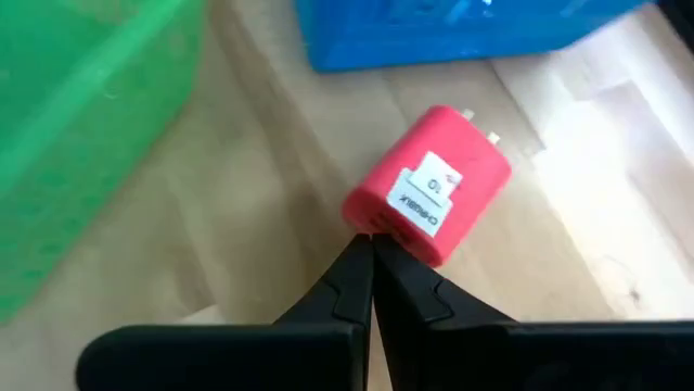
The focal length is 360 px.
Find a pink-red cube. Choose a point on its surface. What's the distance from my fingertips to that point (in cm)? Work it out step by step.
Where the fingertips would meet: pixel (379, 252), depth ≈ 10.9 cm
Pink-red cube: pixel (428, 198), depth ≈ 9.8 cm
Forward = object depth - fingertip depth = 9.8 - 10.9 = -1.1 cm
Right of the fingertips ≈ 1.3 cm
Down from the fingertips ≈ -1.7 cm
Straight-line distance = √(forward² + right² + down²) = √((-1.1)² + 1.3² + (-1.7)²) = 2.4 cm
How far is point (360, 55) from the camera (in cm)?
13.0
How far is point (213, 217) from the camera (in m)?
0.116
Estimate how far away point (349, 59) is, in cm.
13.2
